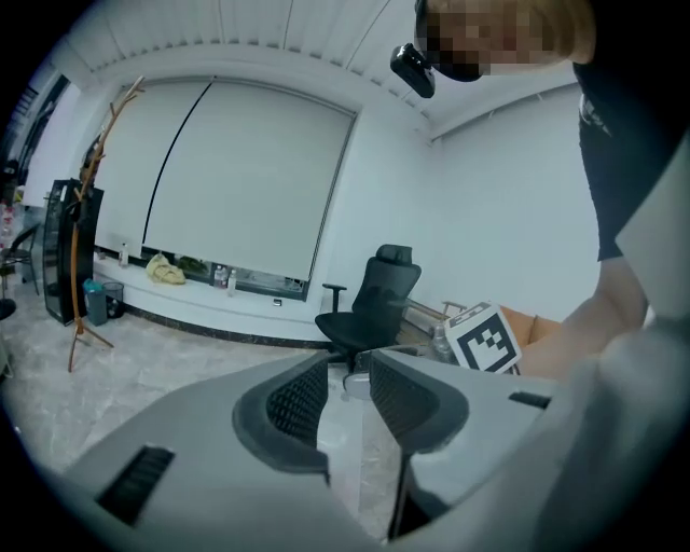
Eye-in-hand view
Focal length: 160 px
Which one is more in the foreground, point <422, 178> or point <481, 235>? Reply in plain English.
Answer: The closer one is point <481, 235>.
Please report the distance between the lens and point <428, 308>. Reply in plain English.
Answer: It's 1.39 m away.
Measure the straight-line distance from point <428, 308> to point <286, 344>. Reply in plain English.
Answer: Straight line: 1.33 m.
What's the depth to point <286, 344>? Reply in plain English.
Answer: Close to 1.34 m.
